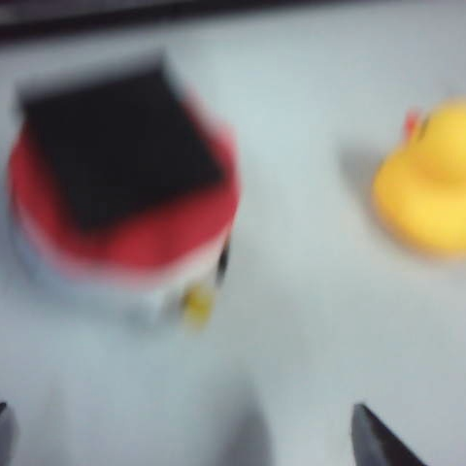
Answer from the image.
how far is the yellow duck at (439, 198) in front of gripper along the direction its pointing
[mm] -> 73mm forward.
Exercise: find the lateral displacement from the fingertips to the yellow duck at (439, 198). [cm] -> It's 8.1cm to the right.
